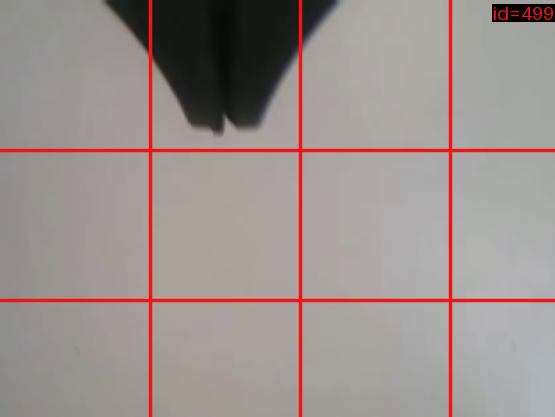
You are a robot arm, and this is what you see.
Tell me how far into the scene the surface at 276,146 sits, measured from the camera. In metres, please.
~0.447 m
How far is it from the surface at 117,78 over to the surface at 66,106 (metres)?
~0.038 m
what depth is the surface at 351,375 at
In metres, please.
~0.551 m
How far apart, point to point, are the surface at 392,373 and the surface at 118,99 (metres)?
~0.322 m
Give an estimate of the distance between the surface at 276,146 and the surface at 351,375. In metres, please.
~0.221 m
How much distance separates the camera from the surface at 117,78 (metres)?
~0.411 m
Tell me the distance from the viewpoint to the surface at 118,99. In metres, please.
~0.418 m
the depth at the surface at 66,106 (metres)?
~0.415 m
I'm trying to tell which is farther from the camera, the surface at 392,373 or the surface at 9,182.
the surface at 392,373
